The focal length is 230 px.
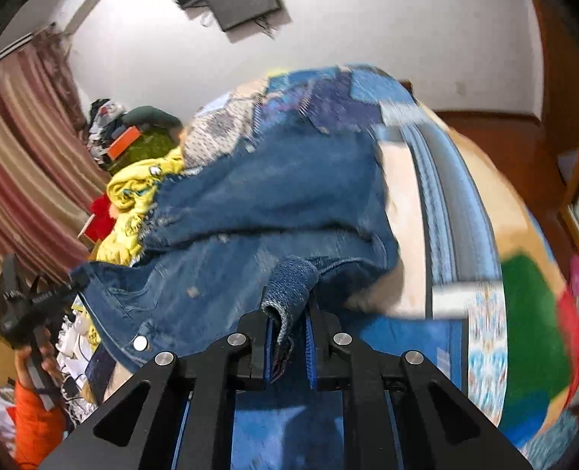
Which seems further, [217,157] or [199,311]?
[217,157]

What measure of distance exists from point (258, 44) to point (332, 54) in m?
0.464

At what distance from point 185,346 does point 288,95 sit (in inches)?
26.69

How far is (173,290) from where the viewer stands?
28.3 cm

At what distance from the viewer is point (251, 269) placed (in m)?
0.270

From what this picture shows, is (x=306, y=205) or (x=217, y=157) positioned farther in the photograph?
(x=217, y=157)

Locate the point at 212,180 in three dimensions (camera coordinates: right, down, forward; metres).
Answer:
(-0.146, -0.105, 0.422)

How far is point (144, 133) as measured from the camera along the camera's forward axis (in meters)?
1.371

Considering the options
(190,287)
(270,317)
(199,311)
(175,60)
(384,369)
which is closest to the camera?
(384,369)

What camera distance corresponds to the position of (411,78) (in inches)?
43.56

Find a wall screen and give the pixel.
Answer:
(231,6)

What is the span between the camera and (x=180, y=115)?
4.946 ft

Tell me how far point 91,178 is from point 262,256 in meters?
1.902

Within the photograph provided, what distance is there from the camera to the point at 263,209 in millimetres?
312

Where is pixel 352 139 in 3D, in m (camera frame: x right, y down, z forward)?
(0.101, -0.152, 0.340)

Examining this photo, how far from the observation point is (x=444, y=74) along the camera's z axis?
99.6cm

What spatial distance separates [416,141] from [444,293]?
292mm

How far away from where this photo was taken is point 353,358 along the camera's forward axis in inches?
2.55

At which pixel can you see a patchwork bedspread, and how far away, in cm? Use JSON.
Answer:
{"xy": [436, 198], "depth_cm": 25.1}
